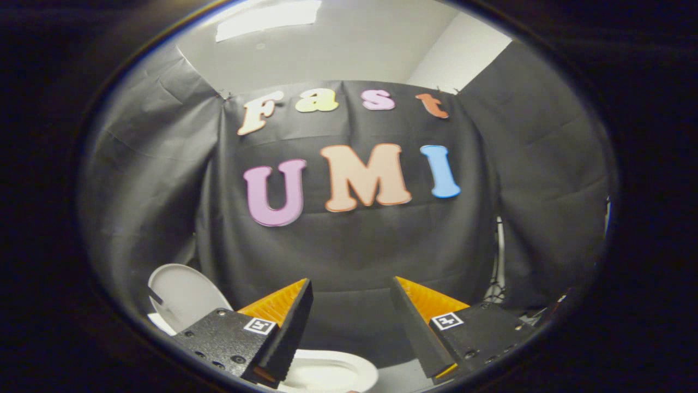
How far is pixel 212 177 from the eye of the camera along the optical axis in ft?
2.19

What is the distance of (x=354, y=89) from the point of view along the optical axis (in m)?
0.92

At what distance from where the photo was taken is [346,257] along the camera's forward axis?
0.61 m

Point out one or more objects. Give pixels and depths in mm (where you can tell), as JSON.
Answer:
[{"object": "toilet lid", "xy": [182, 294]}, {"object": "black cloth wall", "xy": [349, 245], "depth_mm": 625}, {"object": "white toilet bowl", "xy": [332, 373]}]

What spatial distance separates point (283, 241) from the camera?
0.62 meters

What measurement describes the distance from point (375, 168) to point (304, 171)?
1.001 feet

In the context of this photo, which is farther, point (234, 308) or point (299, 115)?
point (299, 115)

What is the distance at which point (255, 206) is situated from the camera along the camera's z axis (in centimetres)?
66.0

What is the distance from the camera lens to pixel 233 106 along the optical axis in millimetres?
851

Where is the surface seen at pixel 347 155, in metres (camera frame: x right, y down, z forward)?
(-0.031, -0.229, 0.750)

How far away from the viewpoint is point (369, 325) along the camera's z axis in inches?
20.08

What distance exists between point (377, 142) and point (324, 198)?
0.39m

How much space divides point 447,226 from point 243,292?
0.93m

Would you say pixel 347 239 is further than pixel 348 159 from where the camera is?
No

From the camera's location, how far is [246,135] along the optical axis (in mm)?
779

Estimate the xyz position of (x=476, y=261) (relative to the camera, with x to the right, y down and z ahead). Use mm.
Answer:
(603, 340, 654)

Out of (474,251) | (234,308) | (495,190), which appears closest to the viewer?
(234,308)

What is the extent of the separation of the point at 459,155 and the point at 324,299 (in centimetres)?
103.1
